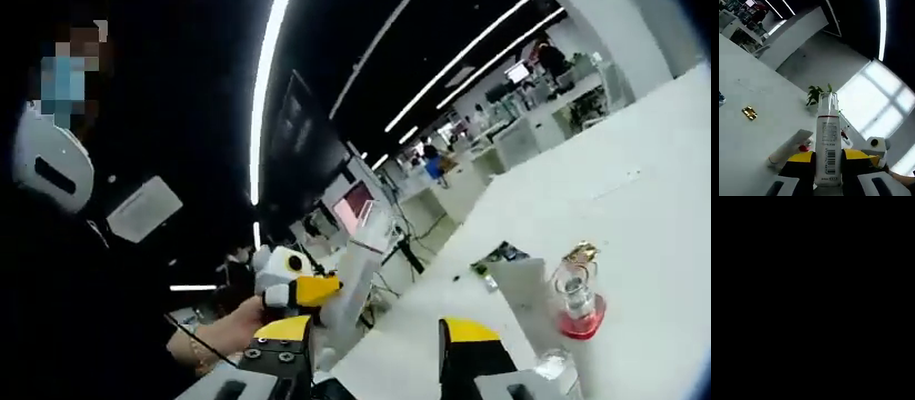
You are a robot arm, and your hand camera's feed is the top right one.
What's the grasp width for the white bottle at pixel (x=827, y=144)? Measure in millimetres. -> About 26 mm
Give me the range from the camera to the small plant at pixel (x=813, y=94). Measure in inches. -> About 45.2 in
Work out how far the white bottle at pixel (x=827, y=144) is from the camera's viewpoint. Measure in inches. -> About 4.0 in
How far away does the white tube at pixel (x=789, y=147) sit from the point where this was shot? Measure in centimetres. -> About 23.5 cm
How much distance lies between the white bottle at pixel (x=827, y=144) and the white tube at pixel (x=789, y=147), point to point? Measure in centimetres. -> About 17.5 cm
